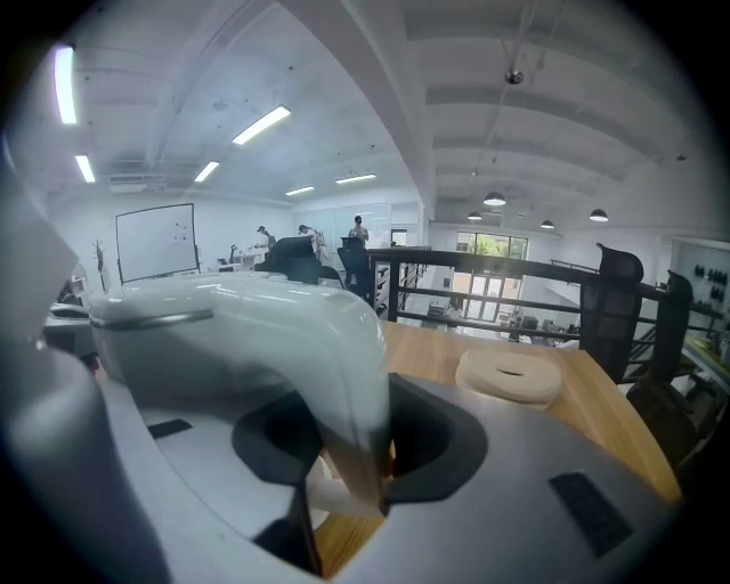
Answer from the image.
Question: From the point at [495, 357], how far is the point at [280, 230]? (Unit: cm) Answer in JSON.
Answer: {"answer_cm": 750.5}

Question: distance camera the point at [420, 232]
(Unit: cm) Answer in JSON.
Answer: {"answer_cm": 498.9}

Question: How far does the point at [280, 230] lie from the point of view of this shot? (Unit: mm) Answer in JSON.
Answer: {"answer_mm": 6329}

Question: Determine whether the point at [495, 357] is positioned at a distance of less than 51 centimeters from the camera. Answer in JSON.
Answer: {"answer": true}

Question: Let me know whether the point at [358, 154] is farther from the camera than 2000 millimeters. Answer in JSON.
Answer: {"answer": true}

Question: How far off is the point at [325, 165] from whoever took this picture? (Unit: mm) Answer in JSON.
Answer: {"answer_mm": 4616}

